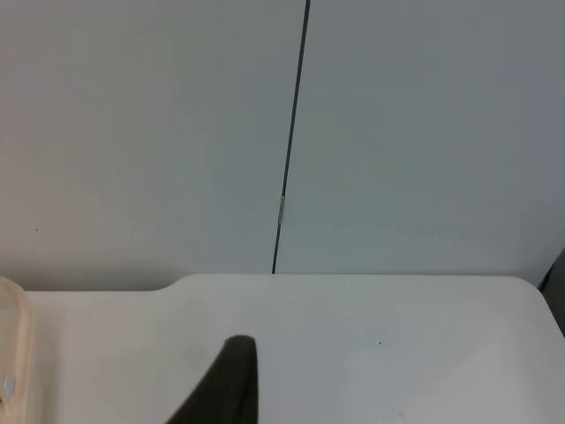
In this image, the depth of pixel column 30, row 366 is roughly 48.3 centimetres.
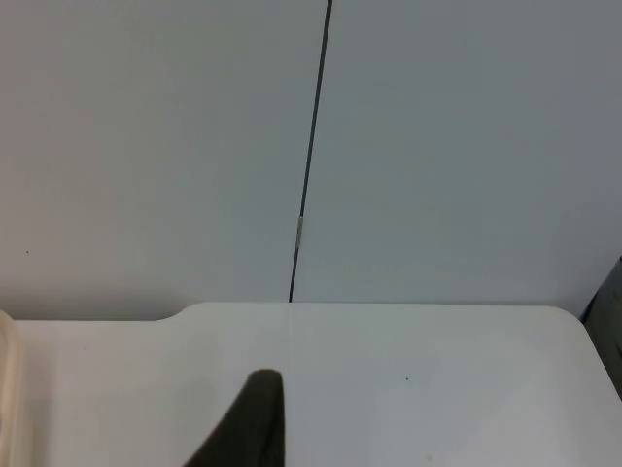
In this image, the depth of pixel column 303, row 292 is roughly 72.5 centimetres.
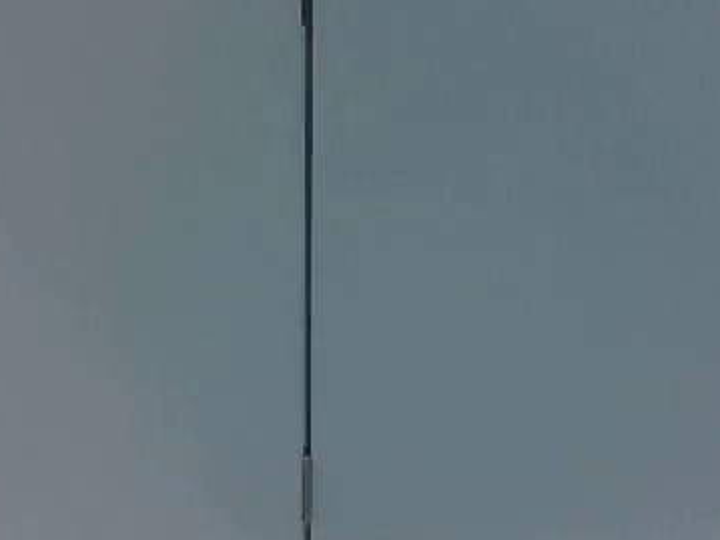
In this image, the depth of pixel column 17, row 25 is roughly 41.5 centimetres.
